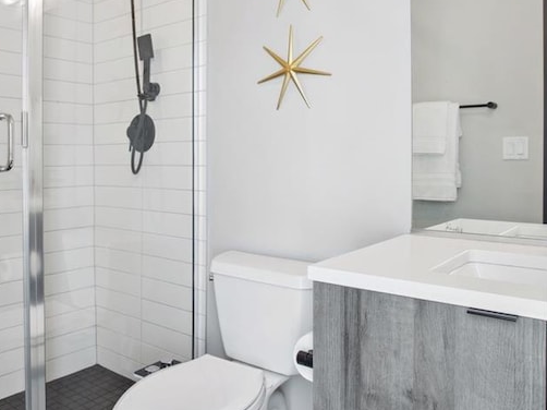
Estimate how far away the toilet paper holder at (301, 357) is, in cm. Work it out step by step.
Edge pixels: (309, 332), (309, 382)
True size ~ 14.7 cm
Size in the image = 382 - 332 = 50 px
Focal length ~ 530 px
Depth = focal length * true size / size in the image = 530 * 14.7 / 50 = 155.8 cm
